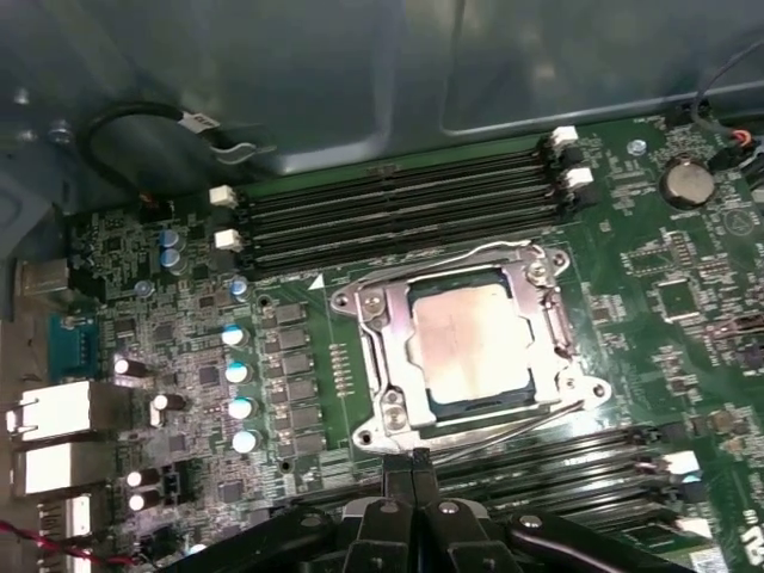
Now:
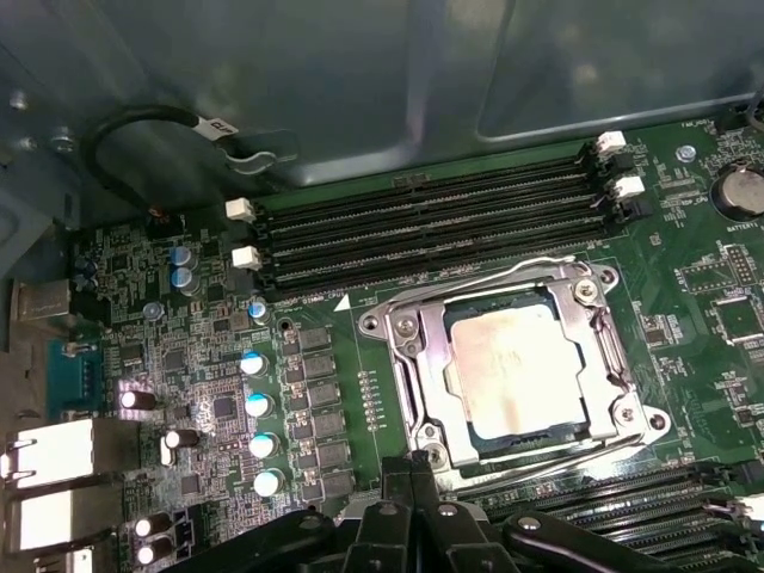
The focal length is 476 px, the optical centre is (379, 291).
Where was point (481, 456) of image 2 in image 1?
[438, 420]
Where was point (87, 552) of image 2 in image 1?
[85, 499]
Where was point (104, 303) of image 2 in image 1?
[99, 281]
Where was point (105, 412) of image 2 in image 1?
[100, 378]
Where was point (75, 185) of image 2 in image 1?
[72, 173]
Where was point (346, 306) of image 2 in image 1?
[320, 284]
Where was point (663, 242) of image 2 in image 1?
[612, 229]
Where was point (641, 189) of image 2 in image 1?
[590, 179]
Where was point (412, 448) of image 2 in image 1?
[376, 412]
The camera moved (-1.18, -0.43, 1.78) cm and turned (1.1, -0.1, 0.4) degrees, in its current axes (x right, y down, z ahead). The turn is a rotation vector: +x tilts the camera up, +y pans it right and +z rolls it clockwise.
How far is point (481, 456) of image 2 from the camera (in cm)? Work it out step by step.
Match in image 1: (438, 420)
Lens distortion: small
Without the rotation = (438, 420) rotated by (-1.1, 0.1, -0.4) degrees = (440, 429)
Parallax in x = 440 - 481 = -41 px
Pixels from centre = 440 - 379 = 61 px
Depth = (focal length × move right - pixels from centre × move ahead) / parallax = (476 × (-1.18) - 61 × 1.78) / (-41) = (-561.68 - 108.58) / (-41) = -670.26 / (-41) = 16.3 cm
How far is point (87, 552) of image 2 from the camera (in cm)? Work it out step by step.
Match in image 1: (85, 499)
Lens distortion: small
Without the rotation = (85, 499) rotated by (-1.1, 0.1, -0.4) degrees = (85, 512)
Parallax in y = 512 - 552 = -40 px
Pixels from centre = 512 - 291 = 221 px
Depth = (focal length × move down - pixels from centre × move ahead) / parallax = (476 × (-0.43) - 221 × 1.78) / (-40) = (-204.68 - 393.38) / (-40) = -598.06 / (-40) = 15.0 cm
